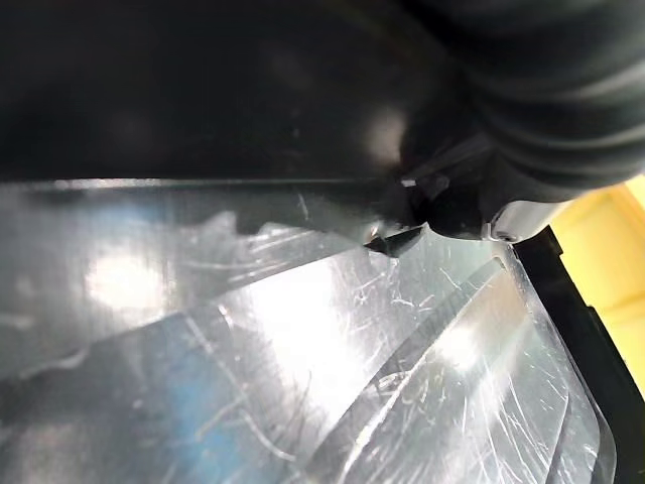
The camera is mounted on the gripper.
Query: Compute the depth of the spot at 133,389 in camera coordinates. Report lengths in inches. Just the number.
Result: 2.1
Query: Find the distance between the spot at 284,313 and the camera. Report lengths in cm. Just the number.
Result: 7.8
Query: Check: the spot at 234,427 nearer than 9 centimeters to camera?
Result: Yes.
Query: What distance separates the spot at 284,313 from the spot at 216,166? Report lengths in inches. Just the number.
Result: 1.5
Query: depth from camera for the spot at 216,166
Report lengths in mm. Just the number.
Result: 71
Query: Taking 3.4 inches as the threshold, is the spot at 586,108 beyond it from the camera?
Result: No.
